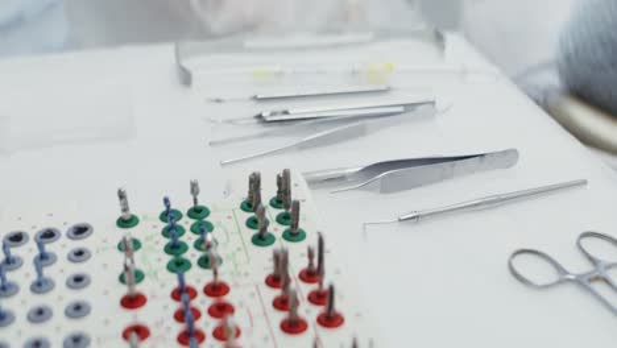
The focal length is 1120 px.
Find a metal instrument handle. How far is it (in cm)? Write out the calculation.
Position in the image: (542, 257)
Edge pixels: (508, 260), (574, 278)
Apparent size = √((574 - 508)² + (278 - 260)²) = 68 px
Real size ≈ 3.9 cm
Distance from the camera = focal length · real size / apparent size = 1120 · 3.9 / 68 = 64.2 cm
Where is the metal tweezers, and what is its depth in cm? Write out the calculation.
Position in the image: (411, 170)
Edge pixels: (306, 181), (517, 160)
Apparent size = √((517 - 306)² + (181 - 160)²) = 212 px
Real size ≈ 13.5 cm
Distance from the camera = focal length · real size / apparent size = 1120 · 13.5 / 212 = 71.3 cm
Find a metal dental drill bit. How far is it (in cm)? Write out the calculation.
Position in the image: (321, 260)
Edge pixels: (321, 232), (322, 288)
Apparent size = √((322 - 321)² + (288 - 232)²) = 56 px
Real size ≈ 2.9 cm
Distance from the camera = focal length · real size / apparent size = 1120 · 2.9 / 56 = 58.0 cm
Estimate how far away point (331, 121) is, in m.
0.775
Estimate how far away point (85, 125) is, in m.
0.790
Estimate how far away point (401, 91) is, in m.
0.833
